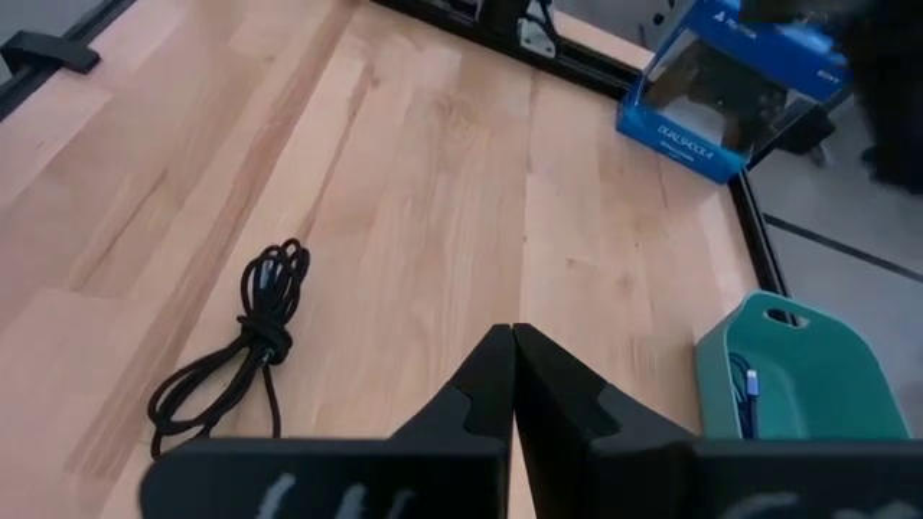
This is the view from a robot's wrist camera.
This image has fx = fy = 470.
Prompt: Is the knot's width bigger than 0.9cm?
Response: Yes

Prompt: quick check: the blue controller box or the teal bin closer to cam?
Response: teal bin

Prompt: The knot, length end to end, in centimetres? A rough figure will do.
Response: 4

